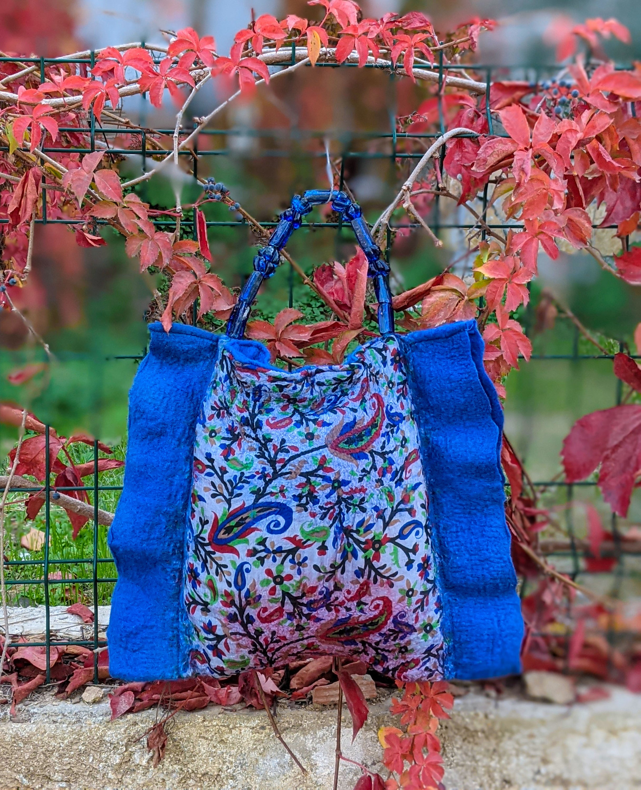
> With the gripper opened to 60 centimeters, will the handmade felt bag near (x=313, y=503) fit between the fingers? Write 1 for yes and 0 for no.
1
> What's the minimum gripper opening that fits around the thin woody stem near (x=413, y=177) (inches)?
approx. 0.3 inches
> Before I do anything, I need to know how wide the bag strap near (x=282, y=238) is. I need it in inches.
approx. 6.1 inches
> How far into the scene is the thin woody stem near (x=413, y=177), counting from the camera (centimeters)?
approx. 101.0 centimeters
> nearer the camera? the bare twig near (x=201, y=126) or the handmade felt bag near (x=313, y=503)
the handmade felt bag
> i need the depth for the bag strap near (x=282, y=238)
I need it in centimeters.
approx. 96.8 centimeters
